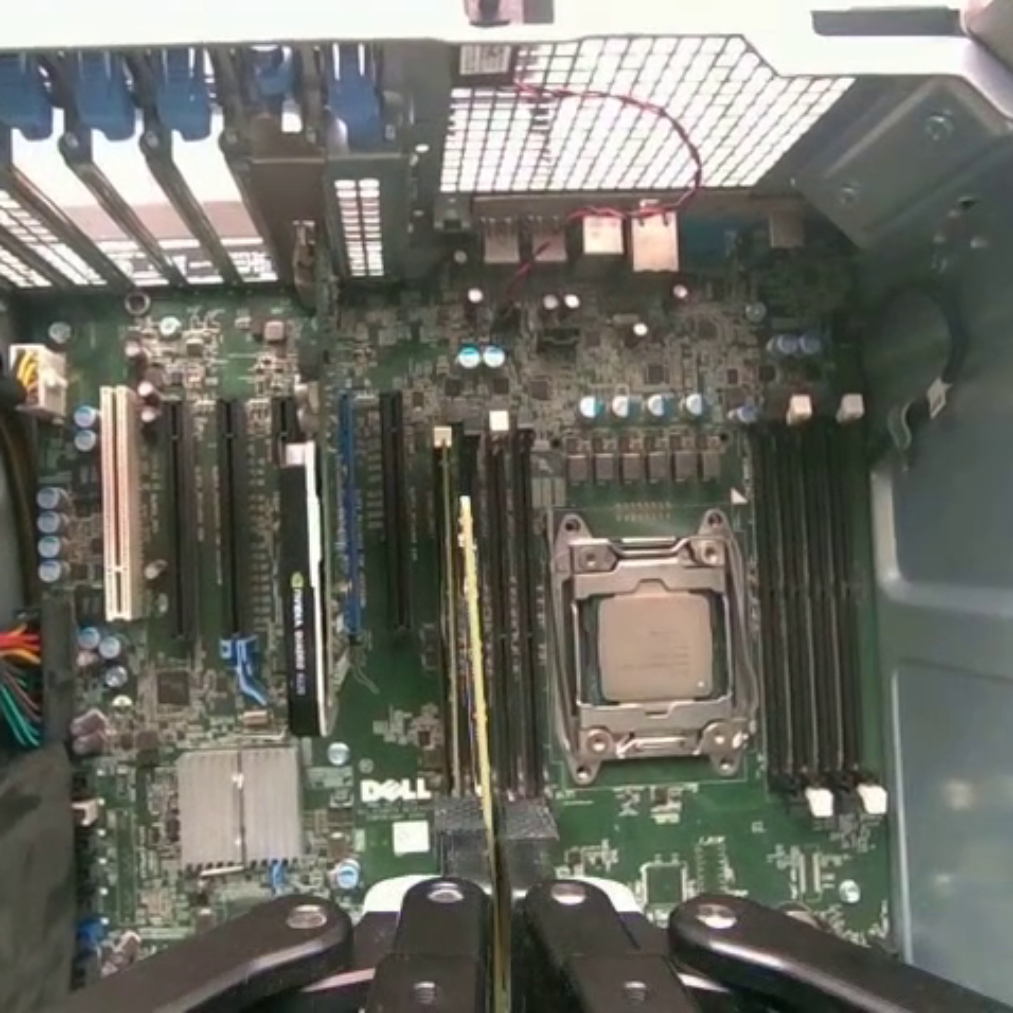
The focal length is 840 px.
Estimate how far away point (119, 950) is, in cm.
31.1
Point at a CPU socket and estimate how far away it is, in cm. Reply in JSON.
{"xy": [655, 674], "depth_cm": 31.7}
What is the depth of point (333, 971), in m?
0.097
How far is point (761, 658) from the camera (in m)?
0.326
